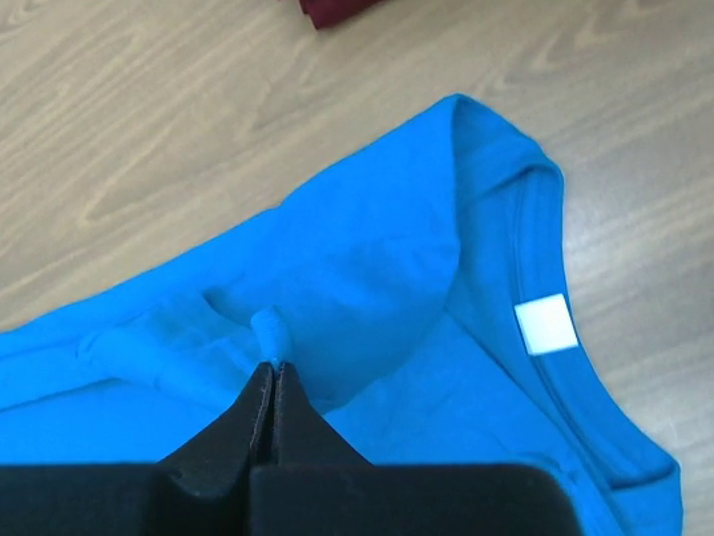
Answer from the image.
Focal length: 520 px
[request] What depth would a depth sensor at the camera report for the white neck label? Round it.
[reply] 26 centimetres
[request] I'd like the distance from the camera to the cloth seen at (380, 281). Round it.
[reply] 26 centimetres
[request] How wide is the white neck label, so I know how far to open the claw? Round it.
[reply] 2 centimetres
